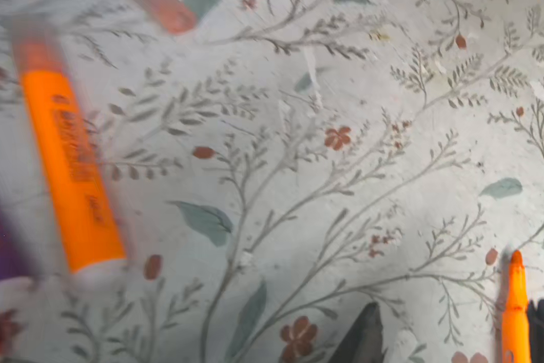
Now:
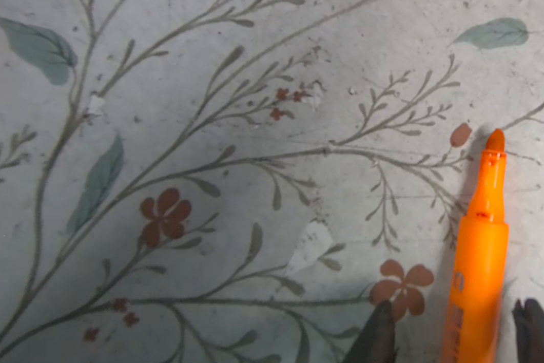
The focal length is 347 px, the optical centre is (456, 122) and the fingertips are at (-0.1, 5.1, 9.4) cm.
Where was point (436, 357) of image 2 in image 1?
out of view
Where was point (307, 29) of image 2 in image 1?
[388, 193]
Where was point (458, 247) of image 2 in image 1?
[503, 335]
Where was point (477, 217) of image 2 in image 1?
[514, 310]
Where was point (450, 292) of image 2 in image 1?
out of view
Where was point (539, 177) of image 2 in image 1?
[543, 280]
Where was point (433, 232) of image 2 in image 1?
[483, 327]
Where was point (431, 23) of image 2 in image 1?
[464, 184]
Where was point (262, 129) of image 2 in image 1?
[363, 265]
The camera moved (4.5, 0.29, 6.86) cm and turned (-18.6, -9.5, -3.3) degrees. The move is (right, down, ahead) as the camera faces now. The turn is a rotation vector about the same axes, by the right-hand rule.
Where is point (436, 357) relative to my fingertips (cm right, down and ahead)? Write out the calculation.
Same point in image 1: out of view, so can't triangulate
Depth by eye ≈ 10.4 cm
Right of the camera ≈ -0.6 cm
Down from the camera ≈ 6.6 cm
Offset = (right, down, depth) - fingertips = (-0.6, 6.6, 10.4) - (-0.1, 5.1, 9.4) = (-0.5, 1.5, 1.0) cm
Between the fingers? maybe
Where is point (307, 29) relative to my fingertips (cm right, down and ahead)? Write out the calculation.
Same point in image 1: (388, 193)
Lens distortion: small
Corrected for the turn = (388, 193) rotated by (18.6, 9.5, 3.3) degrees = (447, 76)
Shift in x = 447 - 307 = 140 px
Pixels from centre = 447 - 456 = -9 px
Depth = (focal length * move right - pixels from centre * move ahead) / shift = (347 * 4.5 - (-9) * 6.86) / 140 = (1561.5 - (-61.74)) / 140 = 1623.24 / 140 = 11.6 cm
Right of the camera ≈ -5.0 cm
Down from the camera ≈ -2.9 cm
Offset = (right, down, depth) - fingertips = (-5.0, -2.9, 11.6) - (-0.1, 5.1, 9.4) = (-4.9, -8.0, 2.2) cm
Between the fingers? no
